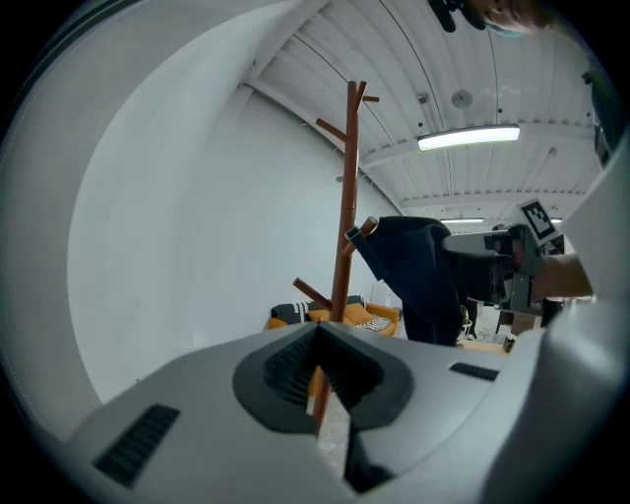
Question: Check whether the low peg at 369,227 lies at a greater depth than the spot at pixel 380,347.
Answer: Yep

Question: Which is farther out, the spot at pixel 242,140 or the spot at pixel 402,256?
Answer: The spot at pixel 242,140

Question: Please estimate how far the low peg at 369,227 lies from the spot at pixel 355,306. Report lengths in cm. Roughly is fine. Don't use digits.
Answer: One hundred ninety-one centimetres

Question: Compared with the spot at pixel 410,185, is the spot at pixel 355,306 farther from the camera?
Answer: Nope

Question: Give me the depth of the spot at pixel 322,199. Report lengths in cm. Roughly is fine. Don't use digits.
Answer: One hundred fifty-four centimetres

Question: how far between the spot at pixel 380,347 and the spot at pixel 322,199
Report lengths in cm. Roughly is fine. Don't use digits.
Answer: One hundred sixty centimetres

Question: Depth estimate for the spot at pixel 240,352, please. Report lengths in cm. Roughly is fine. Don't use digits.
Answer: Six centimetres

